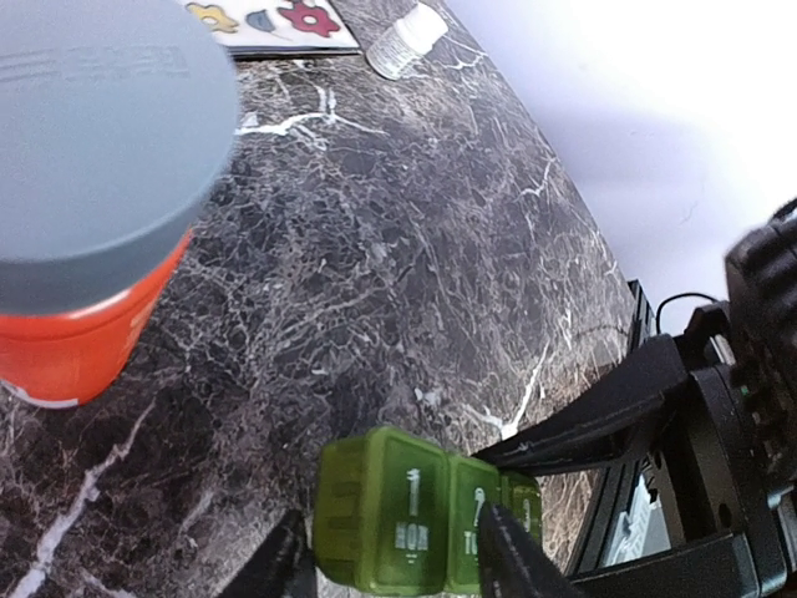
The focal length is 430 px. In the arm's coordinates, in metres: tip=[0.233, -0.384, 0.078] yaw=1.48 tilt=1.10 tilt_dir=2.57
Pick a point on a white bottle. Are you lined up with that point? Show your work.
White bottle: at (414, 34)
Spot straight below the gripper: (397, 527)
Error right in the picture ~ 0.038 m
Error up in the picture ~ 0.298 m
Picture right, in the arm's axes = (cos(yaw), sin(yaw)) = (cos(1.48), sin(1.48)) = (0.091, 0.996)
Picture up, in the arm's axes = (-sin(yaw), cos(yaw)) = (-0.996, 0.091)
Move = error right * picture right + error up * picture up = 0.038 * (0.091, 0.996) + 0.298 * (-0.996, 0.091) = (-0.293, 0.065) m
New position = tip + move = (0.233, -0.384) + (-0.293, 0.065) = (-0.060, -0.319) m
Distance to move = sqrt((-0.293)**2 + 0.065**2) = 0.300 m
Lined up (within 0.02 m)? 0.300 >= 0.02, so no
